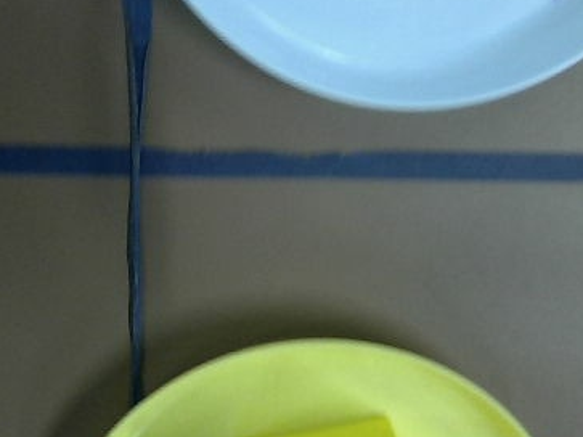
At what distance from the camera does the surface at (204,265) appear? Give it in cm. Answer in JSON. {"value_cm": 27.2}
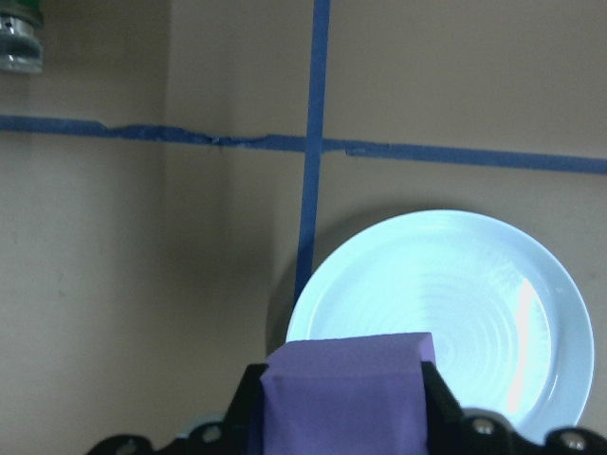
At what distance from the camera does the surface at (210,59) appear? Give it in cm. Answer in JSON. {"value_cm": 27.7}
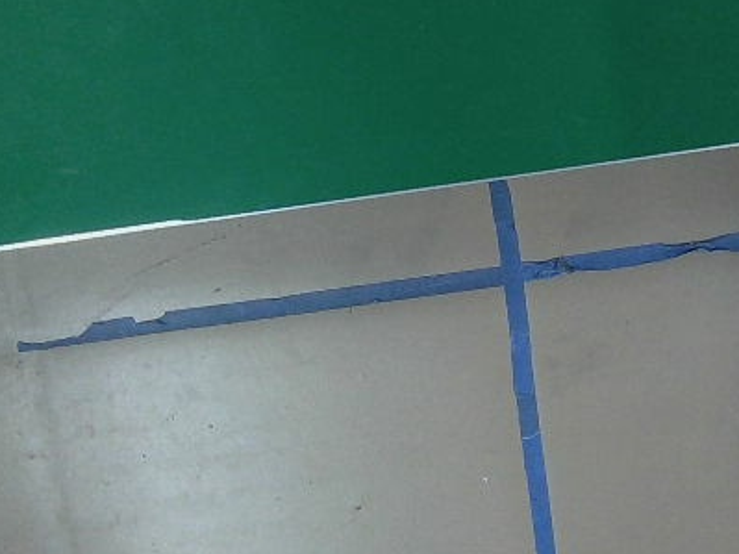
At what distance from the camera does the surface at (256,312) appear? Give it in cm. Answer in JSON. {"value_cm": 44.1}
